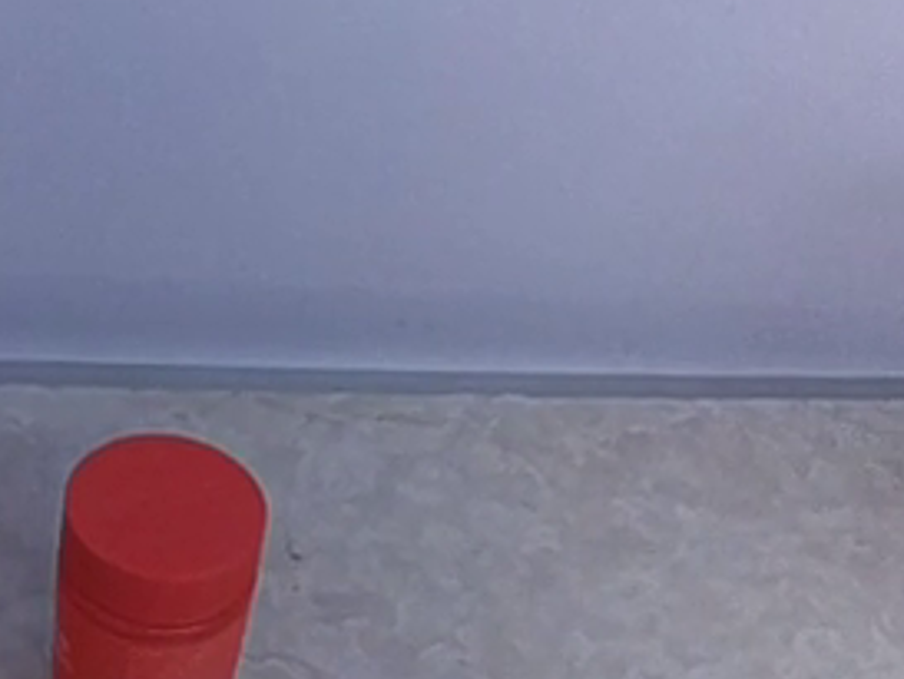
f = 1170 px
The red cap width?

49 mm.

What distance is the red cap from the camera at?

285 mm.

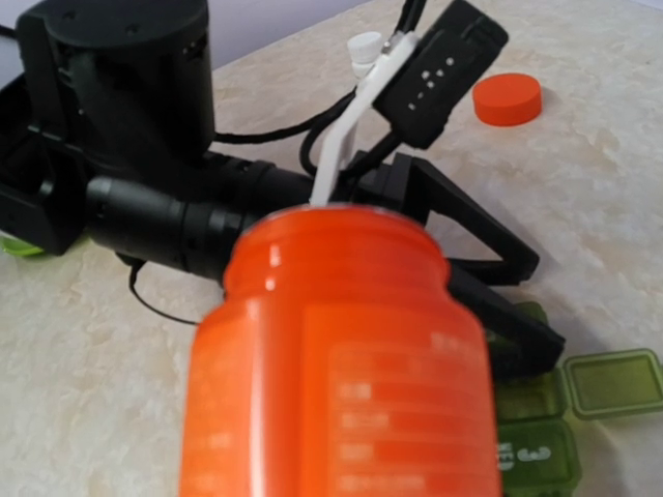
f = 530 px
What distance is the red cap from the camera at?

366 mm.

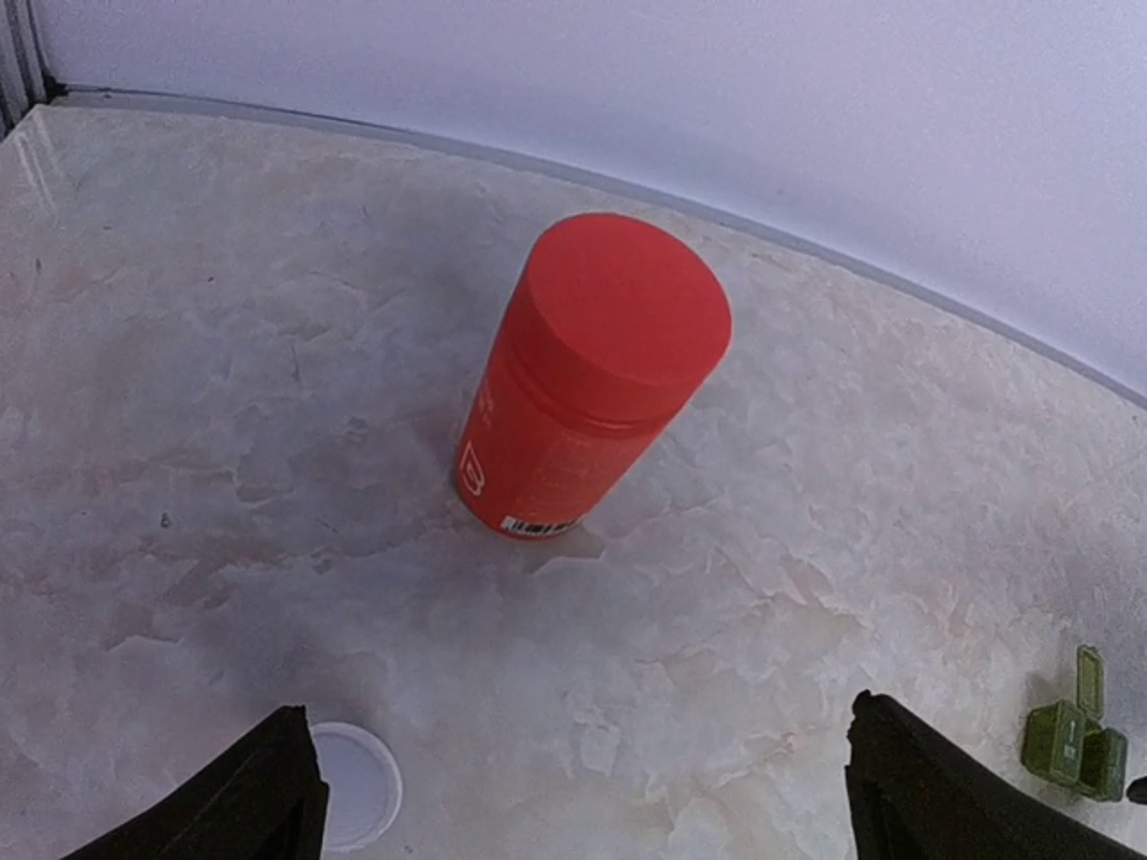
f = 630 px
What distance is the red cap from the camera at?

138 mm.

